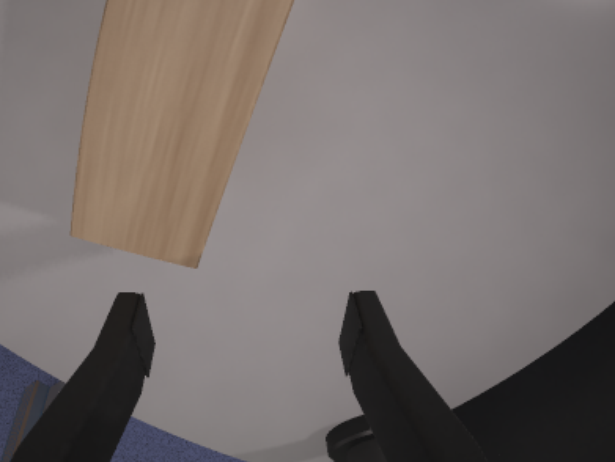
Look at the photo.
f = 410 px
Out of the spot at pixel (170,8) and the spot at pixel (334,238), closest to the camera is the spot at pixel (170,8).
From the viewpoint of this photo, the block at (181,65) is 0.10 m away.
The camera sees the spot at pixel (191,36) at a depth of 0.10 m.
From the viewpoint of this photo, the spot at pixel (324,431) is 0.36 m away.
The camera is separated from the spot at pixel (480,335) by 0.30 m.
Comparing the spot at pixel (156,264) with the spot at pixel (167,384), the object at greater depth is the spot at pixel (167,384).
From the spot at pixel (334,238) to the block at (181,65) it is 0.13 m.
